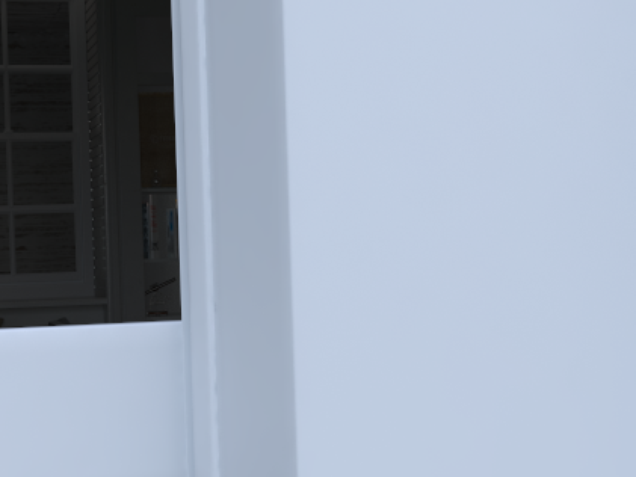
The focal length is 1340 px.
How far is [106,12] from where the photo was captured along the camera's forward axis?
5748mm

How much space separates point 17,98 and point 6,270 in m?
0.78

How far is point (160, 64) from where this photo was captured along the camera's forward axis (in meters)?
8.07

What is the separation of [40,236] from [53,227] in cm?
7

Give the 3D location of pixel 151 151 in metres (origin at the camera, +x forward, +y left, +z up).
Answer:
(5.96, 0.75, 0.39)

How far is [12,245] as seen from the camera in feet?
19.6

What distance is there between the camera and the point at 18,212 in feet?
19.6

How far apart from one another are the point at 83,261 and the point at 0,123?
28.8 inches

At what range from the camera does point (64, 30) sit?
19.9 ft

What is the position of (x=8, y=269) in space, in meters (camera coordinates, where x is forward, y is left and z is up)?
(5.98, 1.41, -0.14)

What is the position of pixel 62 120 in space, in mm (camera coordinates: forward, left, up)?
(6059, 1171, 541)

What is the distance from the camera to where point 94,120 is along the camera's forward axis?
19.4 feet

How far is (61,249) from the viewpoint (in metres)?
6.05

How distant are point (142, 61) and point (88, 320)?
3108 mm

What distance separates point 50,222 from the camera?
6.04 meters

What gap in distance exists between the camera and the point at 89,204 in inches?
239
